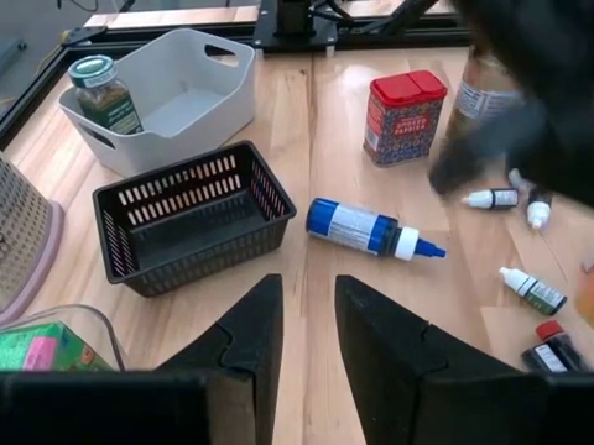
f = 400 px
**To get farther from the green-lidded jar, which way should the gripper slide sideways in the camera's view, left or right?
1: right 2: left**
1

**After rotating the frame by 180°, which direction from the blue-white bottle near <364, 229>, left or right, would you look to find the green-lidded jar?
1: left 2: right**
2

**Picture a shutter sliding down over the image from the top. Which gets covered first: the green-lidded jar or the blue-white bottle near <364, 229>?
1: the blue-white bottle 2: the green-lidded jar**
2

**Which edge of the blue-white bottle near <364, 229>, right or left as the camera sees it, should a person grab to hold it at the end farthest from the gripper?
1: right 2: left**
1

